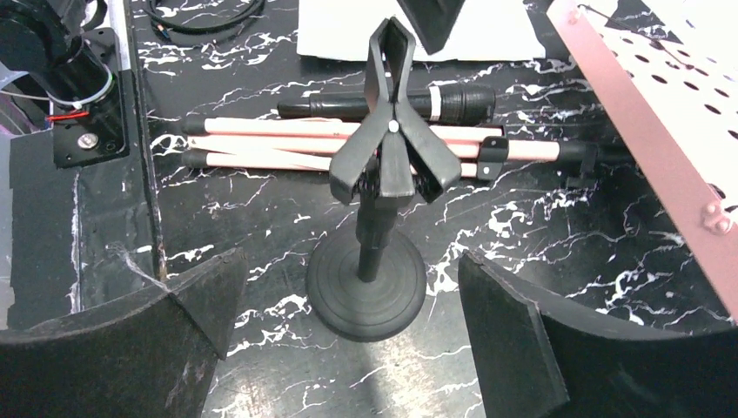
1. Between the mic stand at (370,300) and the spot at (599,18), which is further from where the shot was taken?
spot at (599,18)
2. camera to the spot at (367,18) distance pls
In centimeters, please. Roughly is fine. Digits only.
50
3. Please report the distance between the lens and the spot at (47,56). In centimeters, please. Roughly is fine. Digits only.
34
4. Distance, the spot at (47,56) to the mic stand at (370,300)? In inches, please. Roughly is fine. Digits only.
14
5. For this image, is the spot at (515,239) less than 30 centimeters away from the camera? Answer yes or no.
no
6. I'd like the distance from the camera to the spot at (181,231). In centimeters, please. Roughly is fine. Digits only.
36
